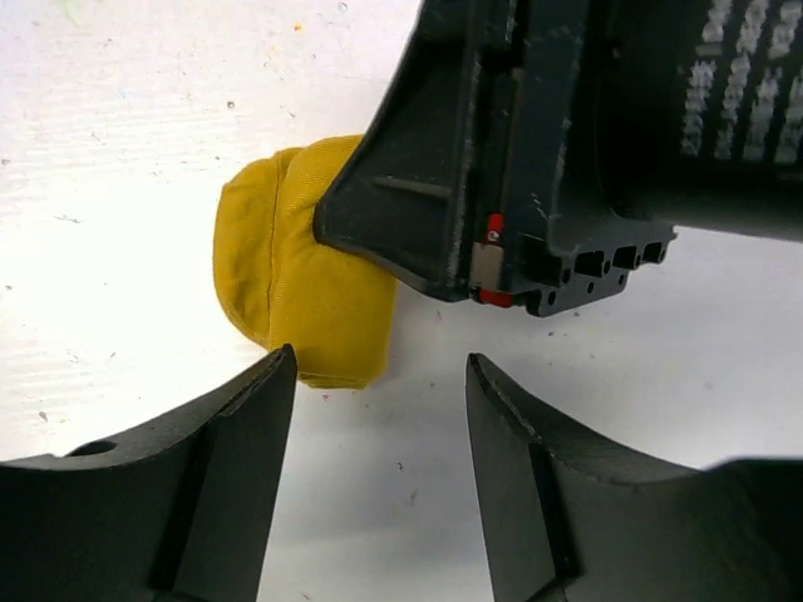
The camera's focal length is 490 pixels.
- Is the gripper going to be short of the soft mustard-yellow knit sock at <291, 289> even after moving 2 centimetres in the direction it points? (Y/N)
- Y
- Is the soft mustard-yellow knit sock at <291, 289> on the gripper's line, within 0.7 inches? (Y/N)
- N
